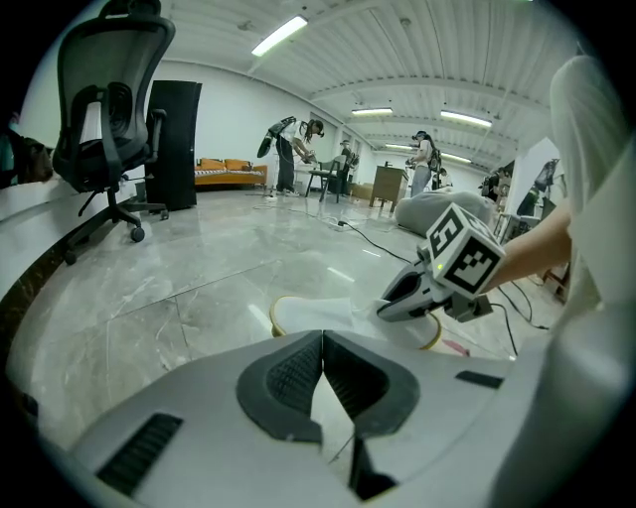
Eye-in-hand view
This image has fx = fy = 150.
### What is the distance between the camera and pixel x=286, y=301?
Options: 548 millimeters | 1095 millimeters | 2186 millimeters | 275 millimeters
275 millimeters

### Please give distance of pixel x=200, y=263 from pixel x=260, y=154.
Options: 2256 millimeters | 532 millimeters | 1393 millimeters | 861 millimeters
2256 millimeters

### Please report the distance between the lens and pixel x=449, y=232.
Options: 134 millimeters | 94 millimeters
134 millimeters

